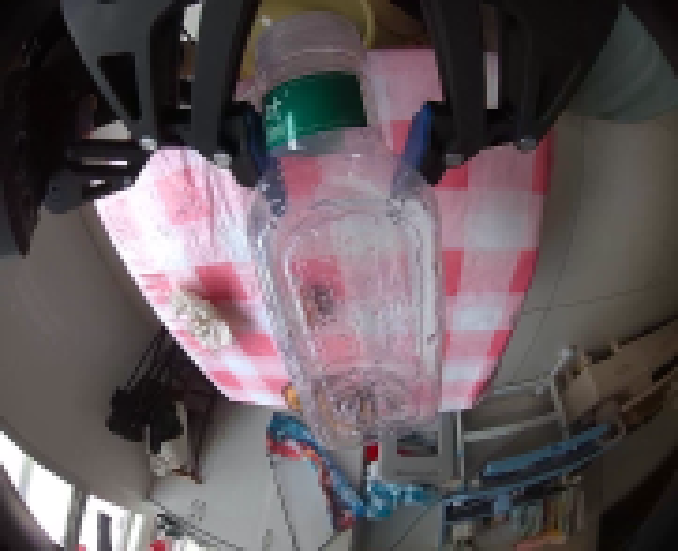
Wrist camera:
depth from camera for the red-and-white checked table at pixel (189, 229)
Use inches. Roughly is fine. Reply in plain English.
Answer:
By my estimate, the red-and-white checked table at pixel (189, 229) is 9 inches from the camera.
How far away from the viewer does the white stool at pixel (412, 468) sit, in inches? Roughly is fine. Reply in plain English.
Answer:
The range from the camera to the white stool at pixel (412, 468) is 33 inches.
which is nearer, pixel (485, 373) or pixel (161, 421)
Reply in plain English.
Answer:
In this photo, of pixel (485, 373) and pixel (161, 421), the one closer to the camera is pixel (485, 373).
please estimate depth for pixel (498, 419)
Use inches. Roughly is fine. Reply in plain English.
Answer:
The camera is separated from pixel (498, 419) by 42 inches.
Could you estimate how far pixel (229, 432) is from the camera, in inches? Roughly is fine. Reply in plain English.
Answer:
The camera sees pixel (229, 432) at a depth of 46 inches.
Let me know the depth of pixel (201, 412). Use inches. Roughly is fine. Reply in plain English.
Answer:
The camera sees pixel (201, 412) at a depth of 45 inches.
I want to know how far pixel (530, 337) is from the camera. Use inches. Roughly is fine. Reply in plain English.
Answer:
The range from the camera to pixel (530, 337) is 34 inches.
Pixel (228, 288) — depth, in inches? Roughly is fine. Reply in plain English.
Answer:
Pixel (228, 288) has a depth from the camera of 11 inches.
